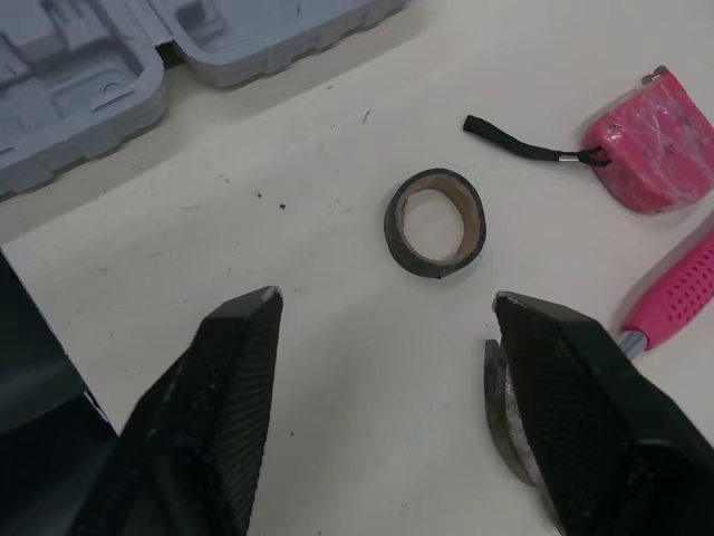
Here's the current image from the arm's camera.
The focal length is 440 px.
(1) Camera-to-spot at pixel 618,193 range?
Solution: 8.0 in
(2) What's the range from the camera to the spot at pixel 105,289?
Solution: 6.0 in
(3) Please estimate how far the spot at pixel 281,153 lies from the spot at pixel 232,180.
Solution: 0.9 in
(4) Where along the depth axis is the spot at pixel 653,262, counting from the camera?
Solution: 7.9 in
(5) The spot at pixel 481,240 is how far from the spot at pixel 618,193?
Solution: 3.2 in
